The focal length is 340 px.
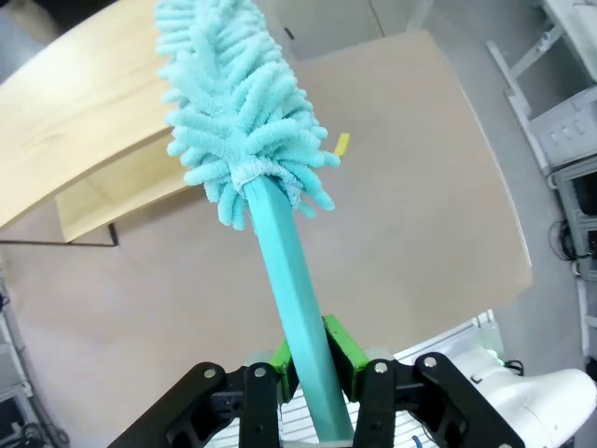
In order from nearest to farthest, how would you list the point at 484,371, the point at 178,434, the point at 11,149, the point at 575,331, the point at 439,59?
the point at 178,434
the point at 11,149
the point at 484,371
the point at 439,59
the point at 575,331

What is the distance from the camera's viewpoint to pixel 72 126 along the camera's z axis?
28.3cm

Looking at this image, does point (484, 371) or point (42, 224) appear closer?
point (484, 371)

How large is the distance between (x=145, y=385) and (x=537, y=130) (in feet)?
6.394

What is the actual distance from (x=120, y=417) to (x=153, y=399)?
0.388 ft

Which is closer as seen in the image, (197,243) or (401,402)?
(401,402)

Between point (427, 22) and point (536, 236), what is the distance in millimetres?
1272

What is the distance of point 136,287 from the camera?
62.1 centimetres

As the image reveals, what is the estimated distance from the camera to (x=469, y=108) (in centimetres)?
60.3

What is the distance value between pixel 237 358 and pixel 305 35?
5.123ft

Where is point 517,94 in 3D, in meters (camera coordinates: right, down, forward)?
(1.181, -0.734, 1.427)

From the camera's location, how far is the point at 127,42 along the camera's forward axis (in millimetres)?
284

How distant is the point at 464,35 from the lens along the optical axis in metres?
1.484

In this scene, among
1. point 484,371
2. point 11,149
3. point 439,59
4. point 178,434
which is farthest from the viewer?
point 439,59

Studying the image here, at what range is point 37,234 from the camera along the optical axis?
637mm

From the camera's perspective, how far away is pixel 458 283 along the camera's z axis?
0.592 m

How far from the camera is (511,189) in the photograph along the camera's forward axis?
1.423m

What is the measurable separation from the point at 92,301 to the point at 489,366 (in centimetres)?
84.4

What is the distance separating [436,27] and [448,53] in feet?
0.586

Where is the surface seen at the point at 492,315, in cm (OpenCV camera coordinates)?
(46.9, 20.3, 69.9)

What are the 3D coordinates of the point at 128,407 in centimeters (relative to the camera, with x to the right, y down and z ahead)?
(-37.8, 39.3, 61.5)

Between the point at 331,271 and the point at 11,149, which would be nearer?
the point at 11,149

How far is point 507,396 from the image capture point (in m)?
0.459
